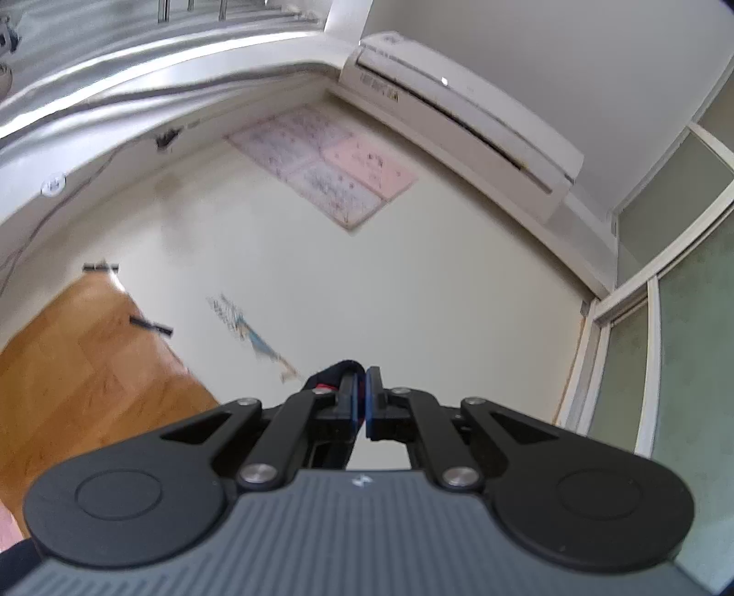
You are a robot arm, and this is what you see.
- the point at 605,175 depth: 112.1 cm
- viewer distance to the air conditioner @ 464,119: 81.5 cm
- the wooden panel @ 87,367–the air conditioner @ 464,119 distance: 107.0 cm
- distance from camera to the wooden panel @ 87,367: 46.7 cm
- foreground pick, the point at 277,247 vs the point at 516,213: The point at 277,247
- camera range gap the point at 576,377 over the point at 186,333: 18.9 cm
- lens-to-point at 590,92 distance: 93.5 cm
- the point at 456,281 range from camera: 77.8 cm
